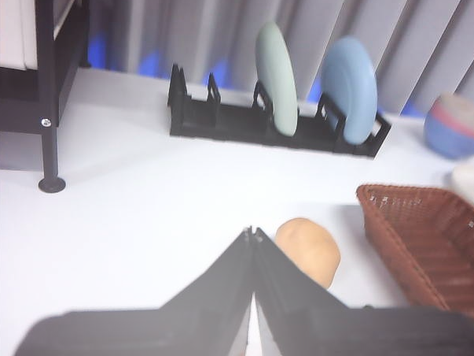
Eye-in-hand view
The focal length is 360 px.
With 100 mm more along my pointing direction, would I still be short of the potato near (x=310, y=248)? Yes
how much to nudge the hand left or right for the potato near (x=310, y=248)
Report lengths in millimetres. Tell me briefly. Around 58 mm right.
